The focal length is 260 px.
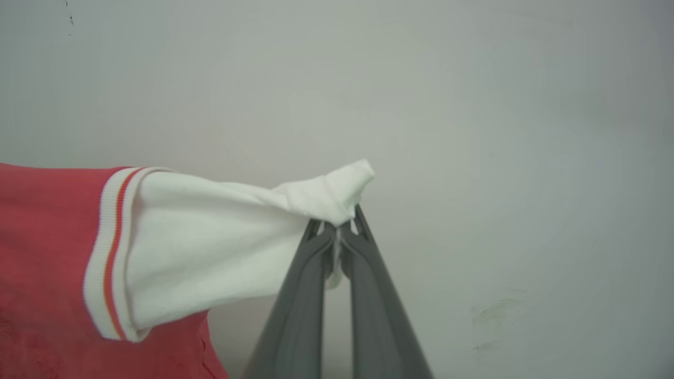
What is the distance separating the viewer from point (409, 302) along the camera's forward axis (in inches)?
18.05

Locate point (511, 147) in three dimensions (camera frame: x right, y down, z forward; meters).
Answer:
(0.249, -0.056, 0.360)

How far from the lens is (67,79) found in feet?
1.068

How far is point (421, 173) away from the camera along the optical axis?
374mm

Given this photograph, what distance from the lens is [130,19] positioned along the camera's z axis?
0.993ft

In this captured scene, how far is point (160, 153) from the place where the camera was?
363 mm

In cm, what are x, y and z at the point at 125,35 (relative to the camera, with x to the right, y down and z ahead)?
(-26.3, -19.0, 30.9)

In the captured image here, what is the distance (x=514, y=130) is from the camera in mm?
350

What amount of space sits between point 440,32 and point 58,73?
50.1cm

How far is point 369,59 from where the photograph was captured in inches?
12.62

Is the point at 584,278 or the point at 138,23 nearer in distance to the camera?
the point at 138,23

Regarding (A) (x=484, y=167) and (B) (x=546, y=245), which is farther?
(B) (x=546, y=245)

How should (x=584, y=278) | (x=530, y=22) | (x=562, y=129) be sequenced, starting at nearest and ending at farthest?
1. (x=530, y=22)
2. (x=562, y=129)
3. (x=584, y=278)

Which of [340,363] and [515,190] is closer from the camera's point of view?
[515,190]

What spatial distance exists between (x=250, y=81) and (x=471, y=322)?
559mm

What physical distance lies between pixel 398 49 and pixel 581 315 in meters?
0.608

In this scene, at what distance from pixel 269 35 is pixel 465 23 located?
9.34 inches

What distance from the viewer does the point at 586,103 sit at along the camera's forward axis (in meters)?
0.327

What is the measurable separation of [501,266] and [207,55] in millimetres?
549

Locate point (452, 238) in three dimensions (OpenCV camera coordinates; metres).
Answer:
(0.187, 0.084, 0.413)

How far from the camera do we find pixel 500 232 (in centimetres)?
40.9

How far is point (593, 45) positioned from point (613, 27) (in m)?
0.032

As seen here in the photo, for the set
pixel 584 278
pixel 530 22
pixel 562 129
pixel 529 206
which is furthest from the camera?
pixel 584 278
